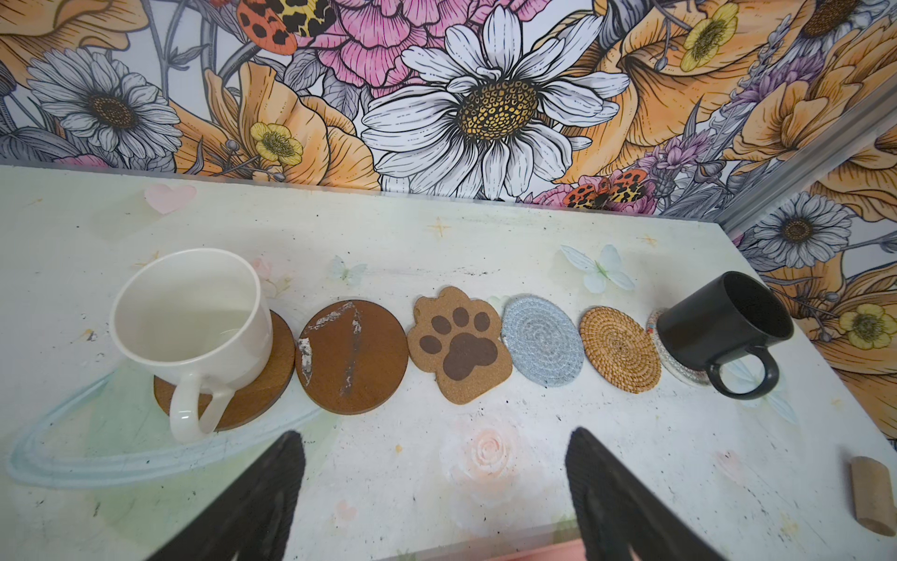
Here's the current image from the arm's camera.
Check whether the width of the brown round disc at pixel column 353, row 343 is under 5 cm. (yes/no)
no
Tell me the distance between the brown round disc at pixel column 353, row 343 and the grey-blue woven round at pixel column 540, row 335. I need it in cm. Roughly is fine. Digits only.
22
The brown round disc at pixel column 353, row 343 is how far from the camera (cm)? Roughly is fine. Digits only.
32
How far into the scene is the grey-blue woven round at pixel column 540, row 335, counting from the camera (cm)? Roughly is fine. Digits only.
38
